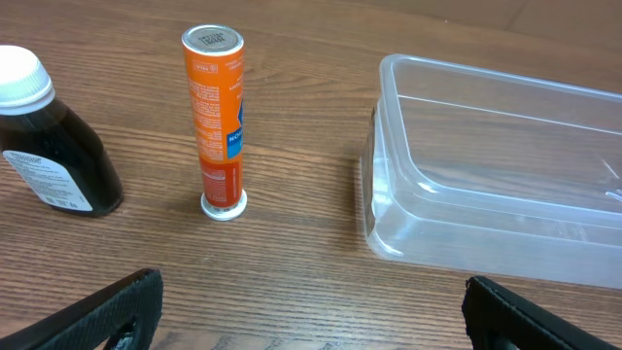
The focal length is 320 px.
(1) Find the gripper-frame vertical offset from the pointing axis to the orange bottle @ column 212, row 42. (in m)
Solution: 0.064m up
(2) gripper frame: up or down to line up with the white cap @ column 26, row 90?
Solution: up
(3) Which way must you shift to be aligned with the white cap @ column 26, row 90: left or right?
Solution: left
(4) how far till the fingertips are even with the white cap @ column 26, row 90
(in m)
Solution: 0.081m
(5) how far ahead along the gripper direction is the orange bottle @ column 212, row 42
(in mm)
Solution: 82mm
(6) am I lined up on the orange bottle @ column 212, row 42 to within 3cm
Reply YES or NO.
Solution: NO
